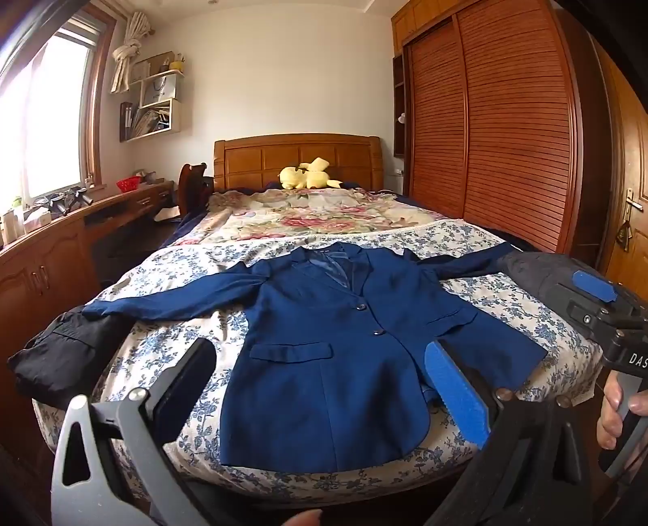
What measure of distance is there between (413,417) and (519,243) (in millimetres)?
866

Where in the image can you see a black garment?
(60, 356)

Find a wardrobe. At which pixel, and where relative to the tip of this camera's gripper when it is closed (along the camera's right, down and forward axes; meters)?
(506, 121), offset (0.851, -0.717, 0.623)

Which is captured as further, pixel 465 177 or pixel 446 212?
pixel 446 212

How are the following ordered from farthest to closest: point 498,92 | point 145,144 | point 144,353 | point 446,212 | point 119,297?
point 145,144 → point 446,212 → point 498,92 → point 119,297 → point 144,353

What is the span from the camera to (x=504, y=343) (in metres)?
0.34

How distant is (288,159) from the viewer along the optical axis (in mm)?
1935

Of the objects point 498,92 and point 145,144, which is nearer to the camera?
point 498,92

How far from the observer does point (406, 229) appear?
1.01m

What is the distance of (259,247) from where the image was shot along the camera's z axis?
0.86 m

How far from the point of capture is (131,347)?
358 millimetres

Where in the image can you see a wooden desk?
[48, 259]

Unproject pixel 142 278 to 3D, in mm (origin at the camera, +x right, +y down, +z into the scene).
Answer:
(-574, 33, 645)

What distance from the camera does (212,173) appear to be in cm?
193.0

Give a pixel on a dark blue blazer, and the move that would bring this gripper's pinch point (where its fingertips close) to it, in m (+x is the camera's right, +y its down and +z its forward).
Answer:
[324,347], offset (0.004, 0.095, 0.263)

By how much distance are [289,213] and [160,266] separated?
2.825 ft

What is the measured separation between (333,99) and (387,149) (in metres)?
0.70

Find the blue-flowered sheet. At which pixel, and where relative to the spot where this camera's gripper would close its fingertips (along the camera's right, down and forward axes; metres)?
[506, 304], offset (0.469, 0.055, 0.370)

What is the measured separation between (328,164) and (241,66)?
1260 millimetres

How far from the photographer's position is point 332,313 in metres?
0.50

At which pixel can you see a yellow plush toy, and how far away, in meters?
(307, 173), 1.861 meters

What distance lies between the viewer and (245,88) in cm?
168.3

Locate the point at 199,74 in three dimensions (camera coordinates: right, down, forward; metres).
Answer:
(-1.108, -1.754, 1.520)
